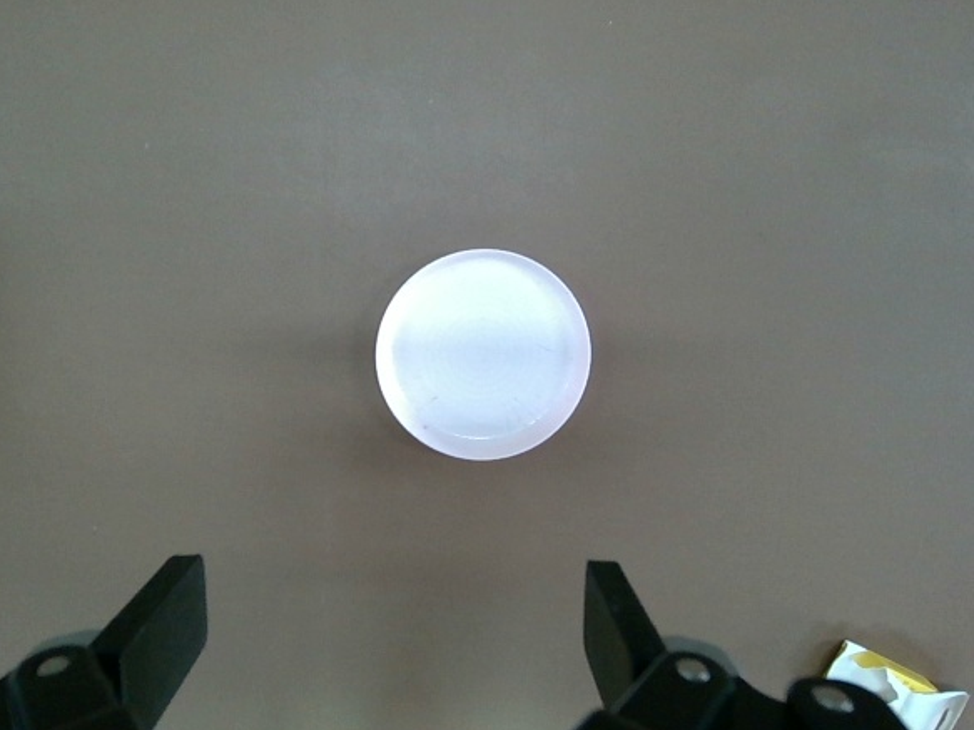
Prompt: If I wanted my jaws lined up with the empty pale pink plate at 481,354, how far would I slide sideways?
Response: Right by 4.9 centimetres

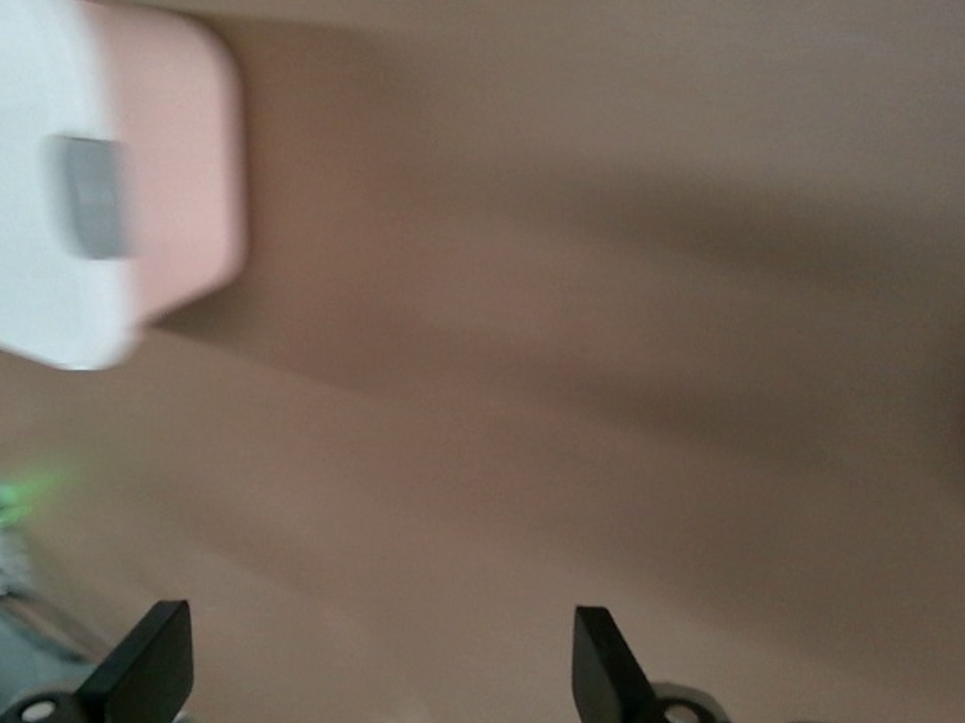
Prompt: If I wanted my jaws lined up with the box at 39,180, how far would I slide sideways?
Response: Left by 20.6 centimetres

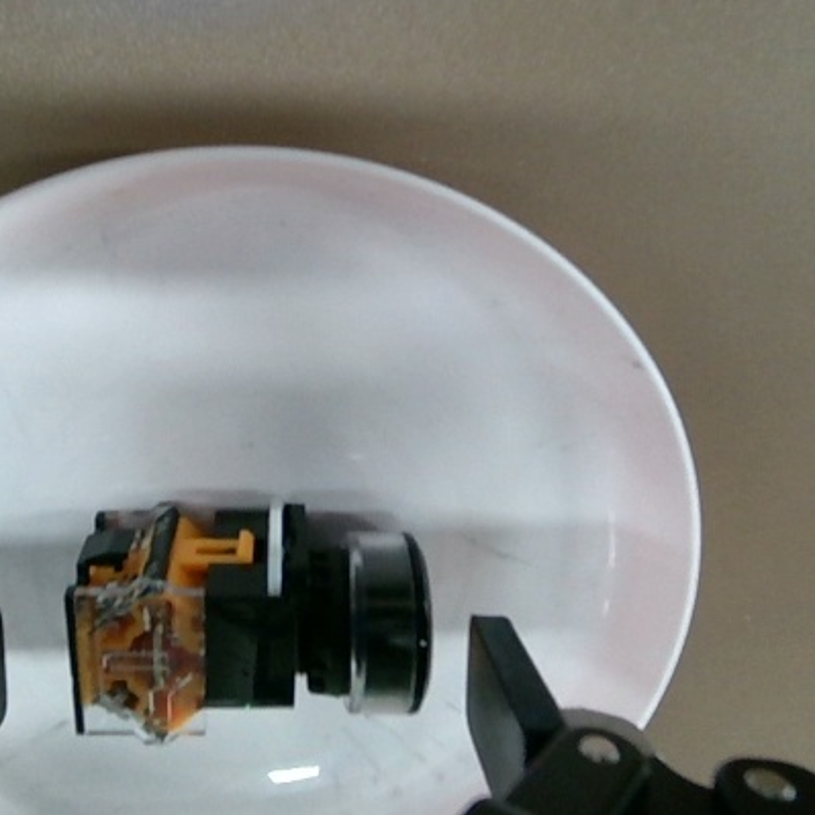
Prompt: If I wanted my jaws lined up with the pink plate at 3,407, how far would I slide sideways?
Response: Left by 4.6 centimetres

